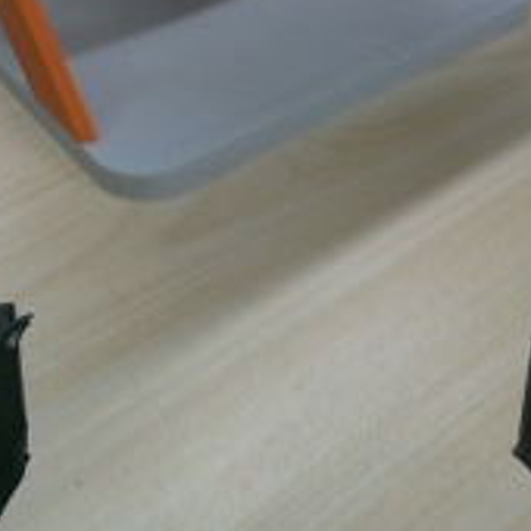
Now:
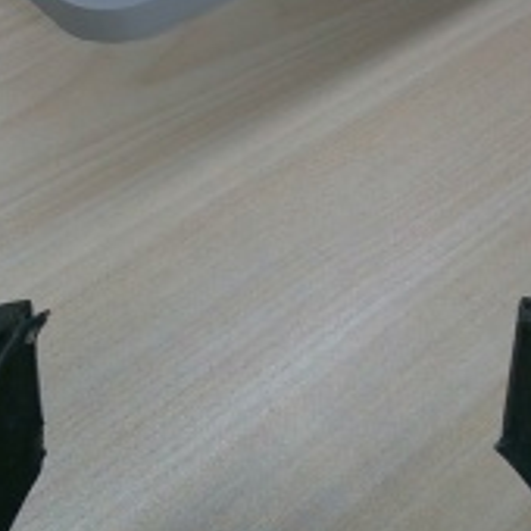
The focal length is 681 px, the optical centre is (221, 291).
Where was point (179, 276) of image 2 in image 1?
[196, 440]
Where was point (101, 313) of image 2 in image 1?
[126, 475]
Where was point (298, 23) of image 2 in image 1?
[308, 187]
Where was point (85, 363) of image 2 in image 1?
[111, 525]
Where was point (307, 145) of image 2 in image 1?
[314, 311]
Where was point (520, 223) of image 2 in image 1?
[503, 396]
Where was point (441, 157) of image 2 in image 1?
[434, 328]
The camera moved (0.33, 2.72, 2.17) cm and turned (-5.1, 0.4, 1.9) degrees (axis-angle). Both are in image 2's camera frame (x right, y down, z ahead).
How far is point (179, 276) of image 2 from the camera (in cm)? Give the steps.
In image 1: (196, 440)
Lens distortion: small
Without the rotation = (196, 440) rotated by (5.1, -0.4, -1.9) degrees = (196, 378)
Disparity in y = 378 − 276 = 102 px
Pixels from centre = 378 − 291 = 87 px
Depth = (focal length × move down − pixels from centre × move ahead) ÷ disparity = (681 × 2.72 − 87 × 2.17) ÷ 102 = (1852.32 − 188.79) ÷ 102 = 1663.53 ÷ 102 = 16.3 cm
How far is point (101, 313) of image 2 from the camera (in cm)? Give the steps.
In image 1: (126, 475)
Lens distortion: small
Without the rotation = (126, 475) rotated by (5.1, -0.4, -1.9) degrees = (128, 415)
Disparity in y = 415 − 313 = 102 px
Pixels from centre = 415 − 291 = 124 px
Depth = (focal length × move down − pixels from centre × move ahead) ÷ disparity = (681 × 2.72 − 124 × 2.17) ÷ 102 = (1852.32 − 269.08) ÷ 102 = 1583.24 ÷ 102 = 15.5 cm
